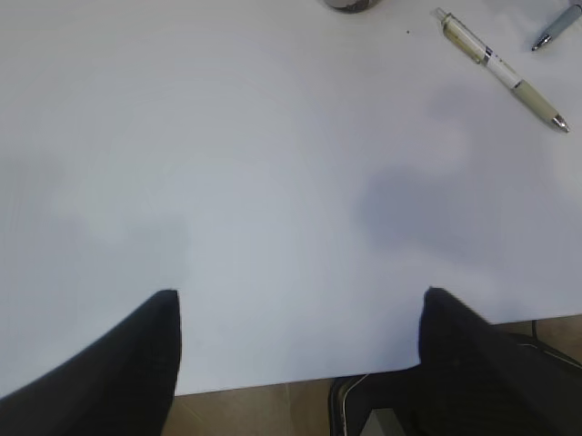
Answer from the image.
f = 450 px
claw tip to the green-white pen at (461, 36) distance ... 344 millimeters
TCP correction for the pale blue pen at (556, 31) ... 219 millimeters right and 72 millimeters up
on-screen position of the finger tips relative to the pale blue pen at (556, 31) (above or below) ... below
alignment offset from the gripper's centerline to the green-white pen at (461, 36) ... 140 millimeters right and 67 millimeters up
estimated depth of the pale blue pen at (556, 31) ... 379 millimeters
